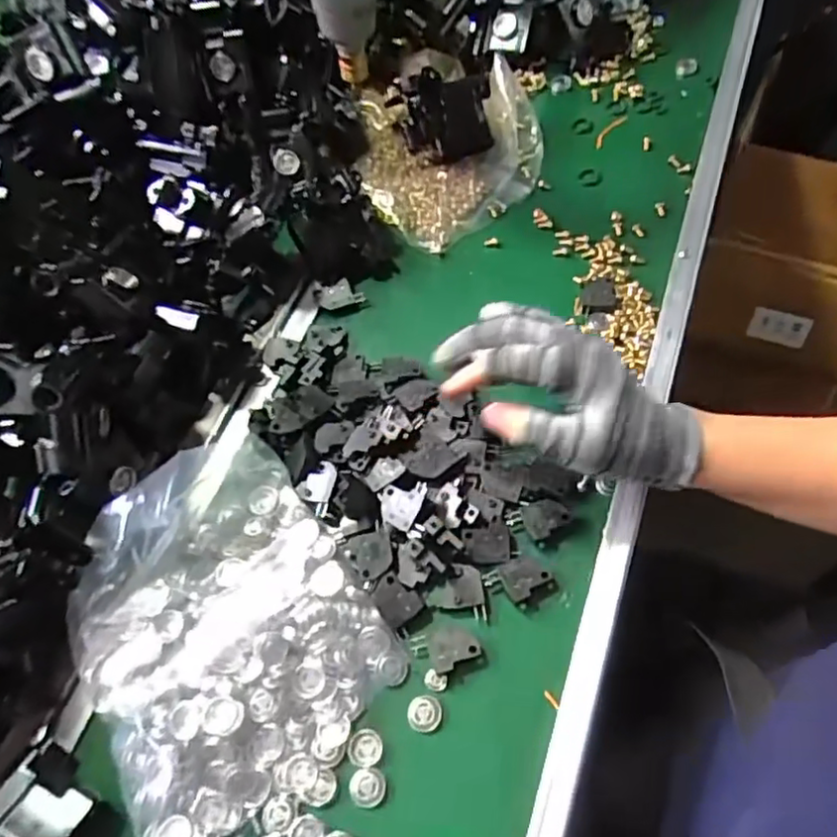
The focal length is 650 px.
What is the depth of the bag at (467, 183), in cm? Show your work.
Edges: (501, 57), (429, 253)
Actual size ~ 17.4 cm
Apparent size = sqrt((501 - 429)**2 + (253 - 57)**2) = 209 px
Distance from the camera = focal length * actual size / apparent size = 650 * 17.4 / 209 = 54.1 cm
